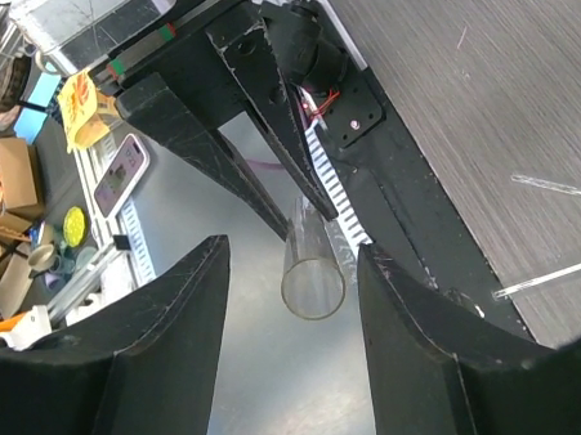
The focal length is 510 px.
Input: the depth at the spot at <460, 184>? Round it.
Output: 0.51 m
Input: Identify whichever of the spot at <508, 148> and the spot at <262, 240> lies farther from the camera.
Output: the spot at <262, 240>
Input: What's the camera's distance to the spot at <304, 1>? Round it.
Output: 0.62 m
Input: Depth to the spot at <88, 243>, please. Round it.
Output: 2.26 m
